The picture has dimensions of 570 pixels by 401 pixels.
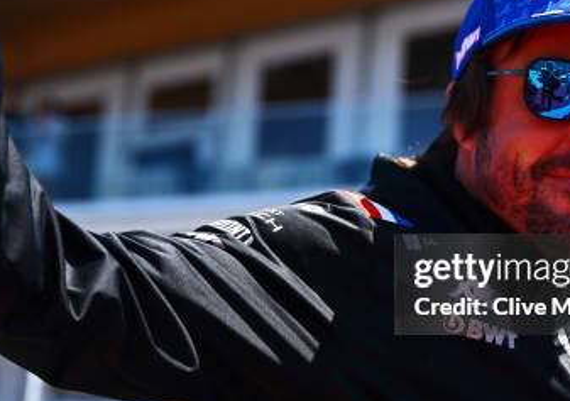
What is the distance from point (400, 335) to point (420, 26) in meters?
17.7

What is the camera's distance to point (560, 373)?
7.80ft

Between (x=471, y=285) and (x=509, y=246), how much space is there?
107 millimetres

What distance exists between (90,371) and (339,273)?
1.60 feet

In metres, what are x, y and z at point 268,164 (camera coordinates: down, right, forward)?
(-0.40, -0.19, 16.30)

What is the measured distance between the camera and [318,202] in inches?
98.5

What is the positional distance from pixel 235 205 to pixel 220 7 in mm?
5166

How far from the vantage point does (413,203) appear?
2.52 metres

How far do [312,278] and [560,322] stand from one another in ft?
1.46

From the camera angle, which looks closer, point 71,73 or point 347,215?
point 347,215

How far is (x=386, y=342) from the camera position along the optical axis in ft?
7.62

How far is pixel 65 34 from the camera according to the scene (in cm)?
2279

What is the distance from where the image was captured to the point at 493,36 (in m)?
2.58

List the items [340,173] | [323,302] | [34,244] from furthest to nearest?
[340,173] > [323,302] > [34,244]

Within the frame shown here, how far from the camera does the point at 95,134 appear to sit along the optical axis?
16.7 meters

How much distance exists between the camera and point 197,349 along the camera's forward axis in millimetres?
2182

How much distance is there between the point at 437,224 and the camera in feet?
8.14

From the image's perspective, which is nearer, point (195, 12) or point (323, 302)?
point (323, 302)

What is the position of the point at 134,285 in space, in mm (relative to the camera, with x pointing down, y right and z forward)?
(121, -216, 2102)

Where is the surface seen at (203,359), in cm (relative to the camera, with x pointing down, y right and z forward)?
(24, -12, 219)

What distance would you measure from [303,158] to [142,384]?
45.4 ft

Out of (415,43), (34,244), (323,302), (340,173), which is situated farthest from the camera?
(415,43)

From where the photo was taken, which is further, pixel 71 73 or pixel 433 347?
pixel 71 73
